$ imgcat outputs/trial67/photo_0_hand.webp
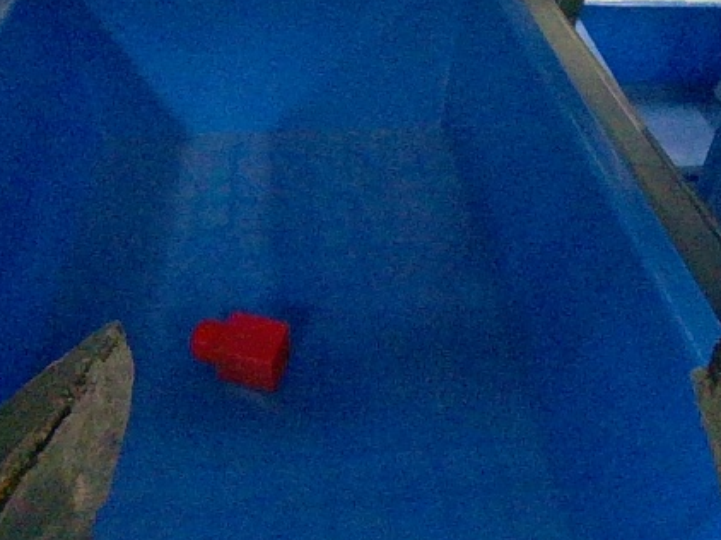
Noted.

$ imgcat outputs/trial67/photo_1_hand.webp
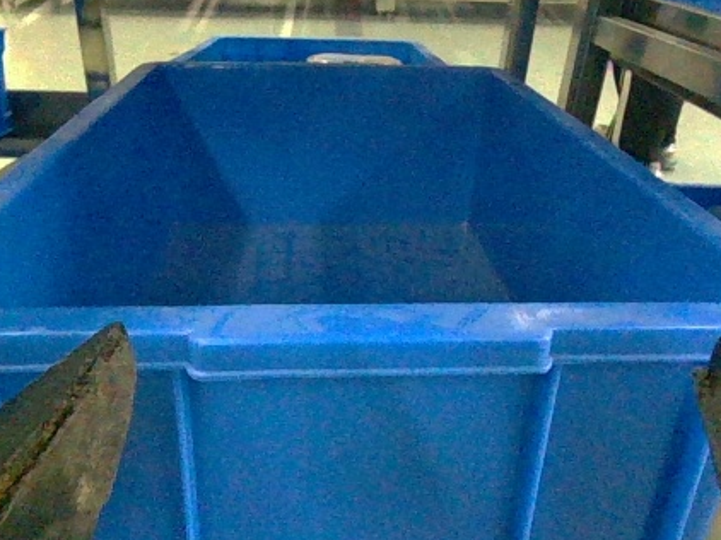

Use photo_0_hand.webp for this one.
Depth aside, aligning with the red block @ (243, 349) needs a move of 8.0 cm left and 21.6 cm down.
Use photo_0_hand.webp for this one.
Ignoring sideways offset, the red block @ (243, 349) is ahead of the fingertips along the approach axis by 22.9 cm.
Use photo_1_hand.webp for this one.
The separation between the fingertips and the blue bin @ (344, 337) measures 12.4 cm.
